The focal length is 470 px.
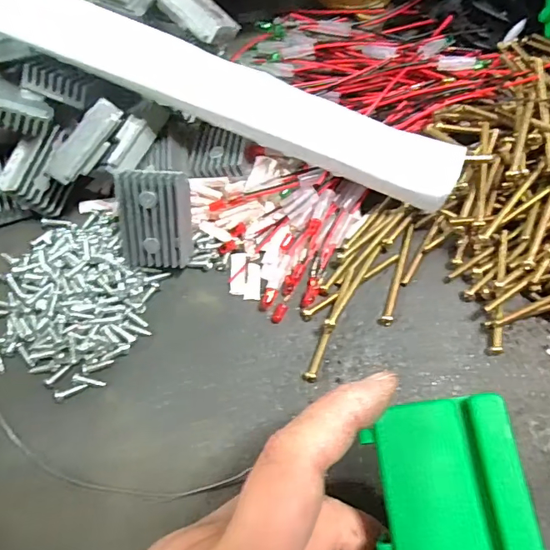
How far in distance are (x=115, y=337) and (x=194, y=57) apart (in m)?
0.137

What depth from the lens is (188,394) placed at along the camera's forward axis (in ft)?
0.722

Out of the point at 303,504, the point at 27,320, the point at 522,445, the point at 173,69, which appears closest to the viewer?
the point at 303,504

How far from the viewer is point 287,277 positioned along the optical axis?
0.231 metres

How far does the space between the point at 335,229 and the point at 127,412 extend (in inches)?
5.19

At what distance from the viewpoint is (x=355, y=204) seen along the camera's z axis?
0.240 m

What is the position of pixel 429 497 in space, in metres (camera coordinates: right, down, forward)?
(0.049, 0.070, 0.148)

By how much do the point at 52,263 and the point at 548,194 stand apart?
0.806 ft

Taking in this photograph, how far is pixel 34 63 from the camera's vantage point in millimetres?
234

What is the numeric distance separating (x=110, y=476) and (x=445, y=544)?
139 millimetres

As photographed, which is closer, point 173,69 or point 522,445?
point 522,445

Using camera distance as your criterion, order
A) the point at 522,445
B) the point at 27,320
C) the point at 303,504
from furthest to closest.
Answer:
the point at 27,320 > the point at 522,445 > the point at 303,504

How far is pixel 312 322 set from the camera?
0.746 feet

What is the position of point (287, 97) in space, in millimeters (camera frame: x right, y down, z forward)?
(6, -85, 219)

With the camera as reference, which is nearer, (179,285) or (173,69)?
(173,69)

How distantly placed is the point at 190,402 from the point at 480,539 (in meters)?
0.129

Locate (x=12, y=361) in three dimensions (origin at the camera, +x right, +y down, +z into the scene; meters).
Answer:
(-0.125, 0.041, 0.231)

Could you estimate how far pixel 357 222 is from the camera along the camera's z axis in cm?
24.4

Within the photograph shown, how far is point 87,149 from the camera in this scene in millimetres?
227

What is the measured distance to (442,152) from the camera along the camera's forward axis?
0.706 feet

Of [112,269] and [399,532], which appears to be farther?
[112,269]

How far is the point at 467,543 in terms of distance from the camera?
142mm

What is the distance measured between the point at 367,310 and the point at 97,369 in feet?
0.432
